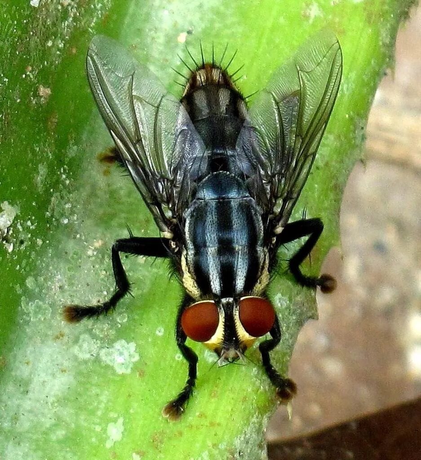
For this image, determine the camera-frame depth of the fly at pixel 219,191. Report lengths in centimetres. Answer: 3.8
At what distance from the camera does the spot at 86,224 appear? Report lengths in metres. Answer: 0.036
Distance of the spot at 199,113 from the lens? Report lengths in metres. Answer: 0.040
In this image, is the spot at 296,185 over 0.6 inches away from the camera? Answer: Yep
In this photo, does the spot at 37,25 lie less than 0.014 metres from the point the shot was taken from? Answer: Nope
